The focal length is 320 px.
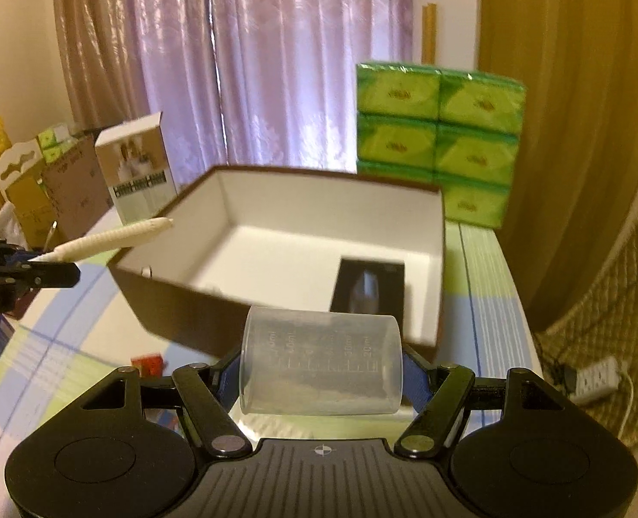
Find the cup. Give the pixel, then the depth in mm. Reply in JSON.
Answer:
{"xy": [321, 363], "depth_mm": 120}

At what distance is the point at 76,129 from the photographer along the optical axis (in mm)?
1092

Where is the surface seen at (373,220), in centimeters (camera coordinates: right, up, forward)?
(7.6, 5.5, 45.1)

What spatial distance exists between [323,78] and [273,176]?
1.010 m

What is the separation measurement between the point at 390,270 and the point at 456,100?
280mm

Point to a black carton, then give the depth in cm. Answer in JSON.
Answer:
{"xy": [369, 287], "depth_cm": 35.7}

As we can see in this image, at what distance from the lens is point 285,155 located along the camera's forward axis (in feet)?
4.918

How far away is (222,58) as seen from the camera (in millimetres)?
1175

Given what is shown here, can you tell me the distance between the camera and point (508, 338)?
0.340 meters

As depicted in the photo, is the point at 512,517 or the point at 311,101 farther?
the point at 311,101

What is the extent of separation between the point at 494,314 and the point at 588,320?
508 mm

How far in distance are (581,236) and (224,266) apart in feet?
2.657

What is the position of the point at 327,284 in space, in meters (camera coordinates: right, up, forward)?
(0.012, -0.033, 0.430)

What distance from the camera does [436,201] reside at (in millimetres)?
398

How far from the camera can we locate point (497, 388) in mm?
80

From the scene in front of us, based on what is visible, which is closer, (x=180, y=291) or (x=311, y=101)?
(x=180, y=291)

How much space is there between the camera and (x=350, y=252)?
0.474 meters

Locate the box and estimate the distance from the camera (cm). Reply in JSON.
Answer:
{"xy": [203, 302], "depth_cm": 27.1}

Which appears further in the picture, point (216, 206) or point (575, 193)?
point (575, 193)

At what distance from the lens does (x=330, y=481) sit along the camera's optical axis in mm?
46
